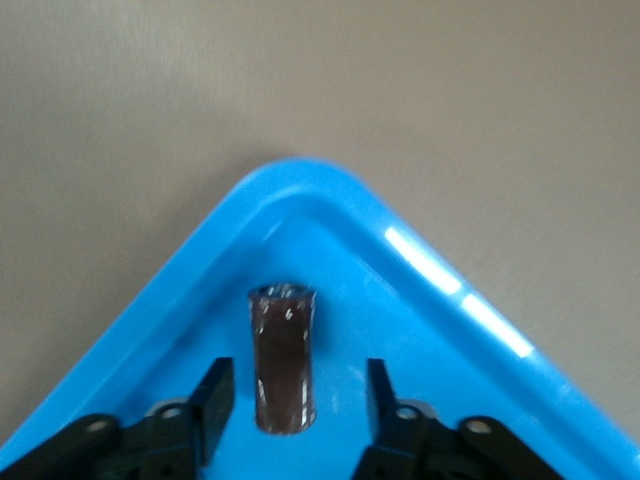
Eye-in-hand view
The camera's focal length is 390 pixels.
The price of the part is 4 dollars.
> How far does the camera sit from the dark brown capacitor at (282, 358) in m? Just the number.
0.150
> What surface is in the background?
The background is a plain, smooth greyish-beige surface.
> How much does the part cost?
The part costs 4 dollars.
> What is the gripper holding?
The gripper isn't holding anything.
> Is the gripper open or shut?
Open
